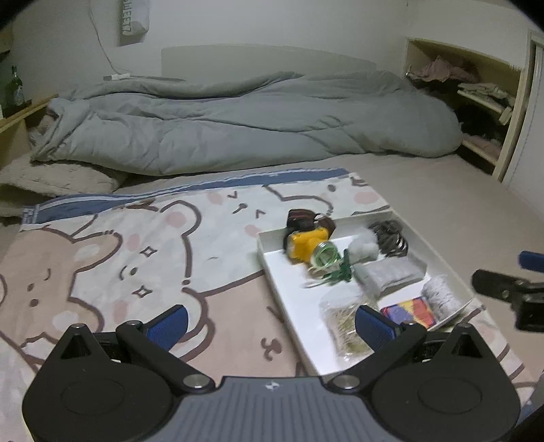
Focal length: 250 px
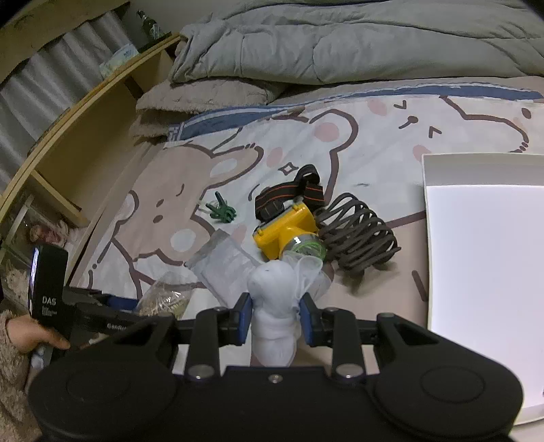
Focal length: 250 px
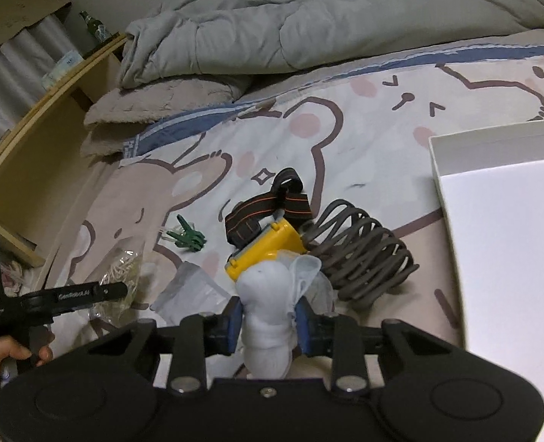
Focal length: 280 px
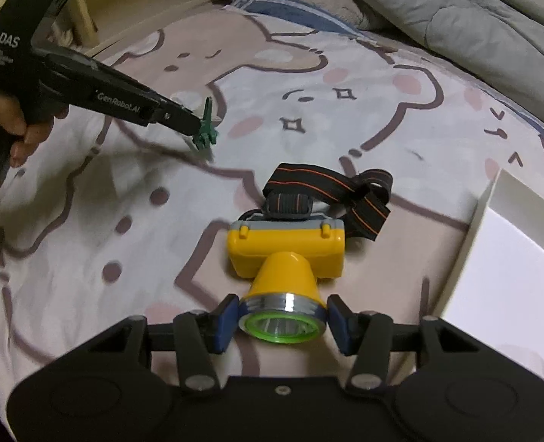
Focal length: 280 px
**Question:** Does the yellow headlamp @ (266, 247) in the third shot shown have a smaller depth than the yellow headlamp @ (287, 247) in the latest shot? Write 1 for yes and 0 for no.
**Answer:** 0

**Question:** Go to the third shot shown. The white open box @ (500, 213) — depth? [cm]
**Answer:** 19.4 centimetres

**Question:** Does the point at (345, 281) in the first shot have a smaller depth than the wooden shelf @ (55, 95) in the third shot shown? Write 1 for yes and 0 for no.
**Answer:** 1

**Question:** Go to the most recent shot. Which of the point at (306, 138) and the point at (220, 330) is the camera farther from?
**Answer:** the point at (306, 138)

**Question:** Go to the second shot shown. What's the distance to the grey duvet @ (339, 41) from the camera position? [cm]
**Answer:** 48.3 centimetres

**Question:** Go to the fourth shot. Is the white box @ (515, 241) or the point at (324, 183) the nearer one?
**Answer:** the point at (324, 183)

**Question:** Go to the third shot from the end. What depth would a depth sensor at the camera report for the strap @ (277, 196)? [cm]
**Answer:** 31.9 centimetres

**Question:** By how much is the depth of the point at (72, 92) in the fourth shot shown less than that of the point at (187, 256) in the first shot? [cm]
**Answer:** 33.6 centimetres

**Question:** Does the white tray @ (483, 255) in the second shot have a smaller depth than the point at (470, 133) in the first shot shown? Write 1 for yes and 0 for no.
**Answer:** 1

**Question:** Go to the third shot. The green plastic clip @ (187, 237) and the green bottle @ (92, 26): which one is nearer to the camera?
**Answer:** the green plastic clip

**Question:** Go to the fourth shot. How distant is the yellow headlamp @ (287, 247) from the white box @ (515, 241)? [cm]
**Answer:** 24.2 centimetres

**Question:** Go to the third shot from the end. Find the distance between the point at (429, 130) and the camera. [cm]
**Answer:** 31.9 centimetres

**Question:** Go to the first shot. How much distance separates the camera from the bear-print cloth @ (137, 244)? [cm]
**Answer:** 47.6 centimetres

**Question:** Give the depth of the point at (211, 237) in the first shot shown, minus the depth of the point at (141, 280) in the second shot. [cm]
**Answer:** 11.2 centimetres

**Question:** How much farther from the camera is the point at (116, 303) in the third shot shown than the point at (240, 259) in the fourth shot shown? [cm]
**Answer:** 11.4 centimetres

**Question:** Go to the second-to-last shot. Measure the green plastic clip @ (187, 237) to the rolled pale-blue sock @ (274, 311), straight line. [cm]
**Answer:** 25.1 centimetres

